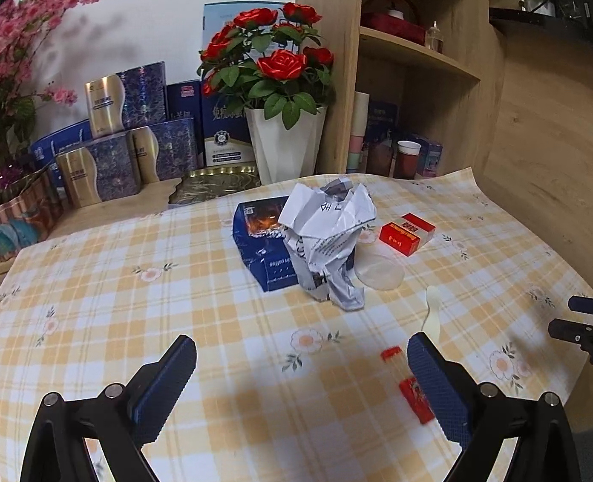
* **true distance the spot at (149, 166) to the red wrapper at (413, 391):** 28.9 in
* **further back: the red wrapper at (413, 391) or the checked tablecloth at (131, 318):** the checked tablecloth
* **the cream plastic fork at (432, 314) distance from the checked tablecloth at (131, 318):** 13.7 in
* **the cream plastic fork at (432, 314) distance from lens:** 10.6 in
